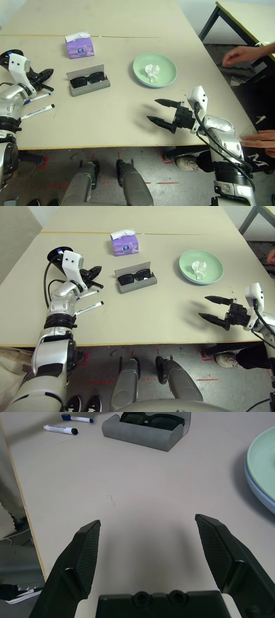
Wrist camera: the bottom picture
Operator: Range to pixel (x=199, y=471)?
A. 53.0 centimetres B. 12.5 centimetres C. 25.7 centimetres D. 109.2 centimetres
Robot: C
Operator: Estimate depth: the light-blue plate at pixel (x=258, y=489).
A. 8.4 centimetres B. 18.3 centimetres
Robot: B
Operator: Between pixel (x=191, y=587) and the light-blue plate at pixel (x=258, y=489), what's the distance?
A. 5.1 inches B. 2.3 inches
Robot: A
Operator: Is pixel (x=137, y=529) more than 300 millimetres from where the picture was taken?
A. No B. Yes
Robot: A
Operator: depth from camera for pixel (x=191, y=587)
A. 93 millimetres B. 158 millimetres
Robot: B
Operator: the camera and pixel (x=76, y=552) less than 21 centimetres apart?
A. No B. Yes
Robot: B
